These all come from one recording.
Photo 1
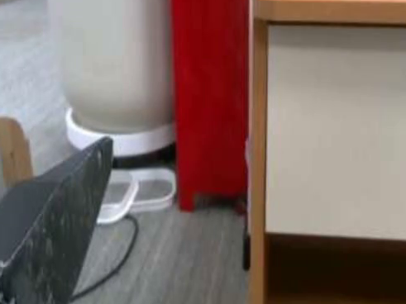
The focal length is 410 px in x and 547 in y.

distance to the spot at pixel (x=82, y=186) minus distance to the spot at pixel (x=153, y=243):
-30.4 inches.
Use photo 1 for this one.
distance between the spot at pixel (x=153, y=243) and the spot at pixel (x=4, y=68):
57.4 inches.
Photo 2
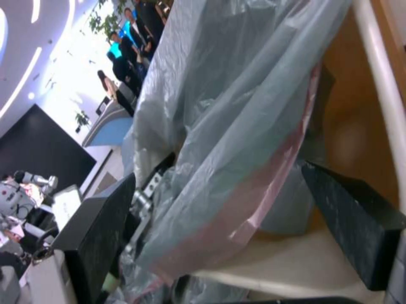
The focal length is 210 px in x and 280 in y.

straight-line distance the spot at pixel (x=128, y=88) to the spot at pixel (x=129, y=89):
1.3 inches.
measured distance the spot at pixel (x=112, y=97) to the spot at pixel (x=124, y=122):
20.2 inches.
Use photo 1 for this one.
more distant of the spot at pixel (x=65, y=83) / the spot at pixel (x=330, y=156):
The spot at pixel (x=65, y=83).
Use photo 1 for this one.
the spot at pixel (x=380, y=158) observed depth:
13.0 inches.
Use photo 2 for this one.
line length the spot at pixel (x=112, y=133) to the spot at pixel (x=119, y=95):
30.5 inches.
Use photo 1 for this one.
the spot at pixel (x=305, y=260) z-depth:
27.3 inches.
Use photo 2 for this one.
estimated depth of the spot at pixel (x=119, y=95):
193.2 inches.
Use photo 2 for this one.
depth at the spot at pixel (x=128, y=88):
194.2 inches.
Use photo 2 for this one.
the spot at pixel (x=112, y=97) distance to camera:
195.3 inches.
